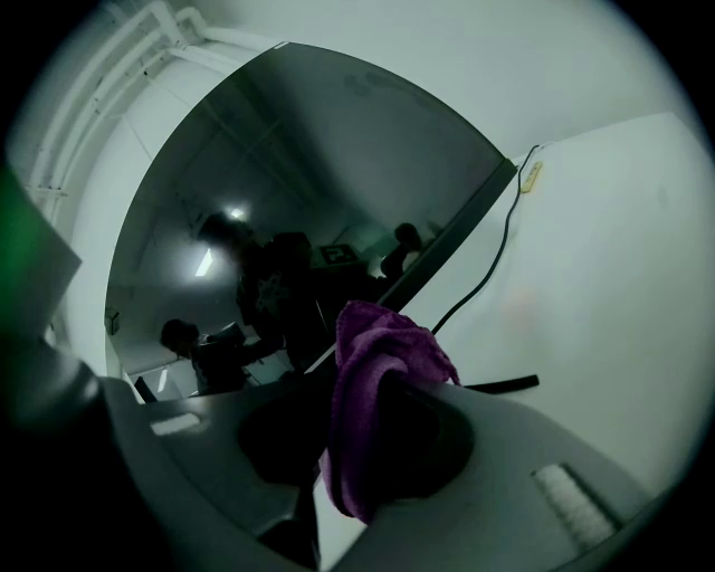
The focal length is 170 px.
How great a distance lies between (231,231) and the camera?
0.130m

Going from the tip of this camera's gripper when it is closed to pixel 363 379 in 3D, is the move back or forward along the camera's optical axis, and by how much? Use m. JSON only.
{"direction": "back", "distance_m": 0.022}

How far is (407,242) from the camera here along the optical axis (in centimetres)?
12.6

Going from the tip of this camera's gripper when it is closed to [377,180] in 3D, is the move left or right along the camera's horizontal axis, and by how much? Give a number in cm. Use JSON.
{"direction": "right", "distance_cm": 2.3}

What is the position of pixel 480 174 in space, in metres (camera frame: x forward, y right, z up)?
(0.116, 0.112, 0.097)

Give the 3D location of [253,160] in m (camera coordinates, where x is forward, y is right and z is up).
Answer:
(0.123, -0.098, 0.115)

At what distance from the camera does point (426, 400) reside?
6.2 centimetres

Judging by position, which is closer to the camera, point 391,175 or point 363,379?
point 363,379

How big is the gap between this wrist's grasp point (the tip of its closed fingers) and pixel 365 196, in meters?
0.123

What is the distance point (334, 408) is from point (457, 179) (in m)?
0.187

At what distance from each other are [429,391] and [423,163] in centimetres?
15.9

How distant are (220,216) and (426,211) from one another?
7.25 inches

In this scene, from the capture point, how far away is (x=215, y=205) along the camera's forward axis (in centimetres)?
12.4

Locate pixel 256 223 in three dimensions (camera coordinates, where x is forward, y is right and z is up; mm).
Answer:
(129, -87, 51)

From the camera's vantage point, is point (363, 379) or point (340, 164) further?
point (340, 164)

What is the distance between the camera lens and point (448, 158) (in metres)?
0.116

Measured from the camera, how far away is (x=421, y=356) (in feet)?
0.333

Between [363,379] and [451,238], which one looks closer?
[363,379]

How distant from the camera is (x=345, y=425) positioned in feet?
0.252

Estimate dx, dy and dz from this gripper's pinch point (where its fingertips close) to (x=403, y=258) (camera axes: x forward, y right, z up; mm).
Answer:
(22, 44, 72)

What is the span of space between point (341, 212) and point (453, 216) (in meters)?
0.089

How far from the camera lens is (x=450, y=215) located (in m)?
0.119

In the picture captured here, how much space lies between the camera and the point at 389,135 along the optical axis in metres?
0.116

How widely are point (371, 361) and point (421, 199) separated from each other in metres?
0.121

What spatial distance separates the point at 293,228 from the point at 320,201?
0.031 metres
